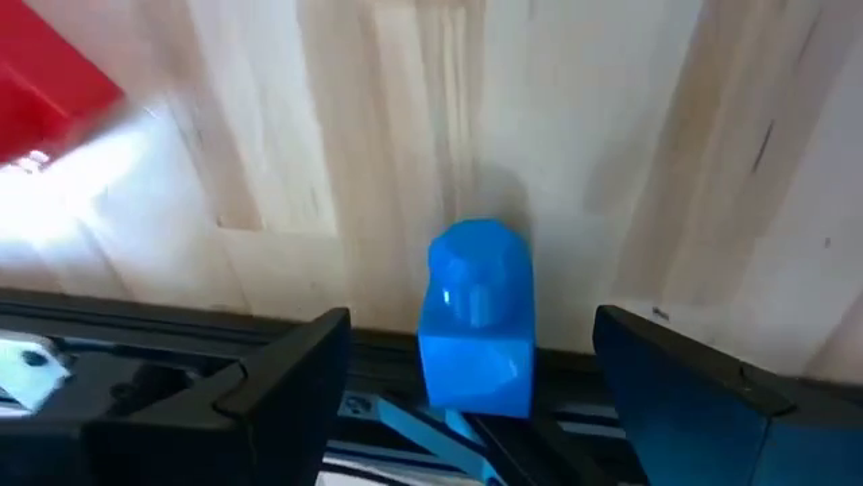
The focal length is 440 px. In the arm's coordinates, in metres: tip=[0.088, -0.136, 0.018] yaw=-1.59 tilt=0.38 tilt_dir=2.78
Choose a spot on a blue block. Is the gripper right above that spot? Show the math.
Blue block: pixel (478, 336)
Where the gripper would land: (477, 304)
Gap right in the image ≈ 0.001 m
Gap up in the image ≈ -0.008 m
Image right, in the arm's axes = (cos(yaw), sin(yaw)) = (cos(-1.59), sin(-1.59)) = (-0.019, -1.000)
Image up, in the arm's axes = (-sin(yaw), cos(yaw)) = (1.000, -0.019)
Move = gap right × image right + gap up × image up = 0.001 × (-0.019, -1.000) + (-0.008) × (1.000, -0.019) = (-0.008, -0.001) m
New position = tip + move = (0.088, -0.136) + (-0.008, -0.001) = (0.080, -0.137) m
Length of the move = √((-0.008)² + (-0.001)²) = 0.008 m
Lined up (within 0.02 m)? 0.008 < 0.02, so yes
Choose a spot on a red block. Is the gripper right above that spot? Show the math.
Red block: pixel (58, 93)
Where the gripper would land: (477, 304)
Gap right in the image ≈ -0.109 m
Gap up in the image ≈ 0.044 m
Image right, in the arm's axes = (cos(yaw), sin(yaw)) = (cos(-1.59), sin(-1.59)) = (-0.019, -1.000)
Image up, in the arm's axes = (-sin(yaw), cos(yaw)) = (1.000, -0.019)
Move = gap right × image right + gap up × image up = -0.109 × (-0.019, -1.000) + 0.044 × (1.000, -0.019) = (0.046, 0.108) m
New position = tip + move = (0.088, -0.136) + (0.046, 0.108) = (0.134, -0.028) m
Length of the move = √(0.046² + 0.108²) = 0.117 m
Lined up (within 0.02 m)? 0.117 ≥ 0.02, so no
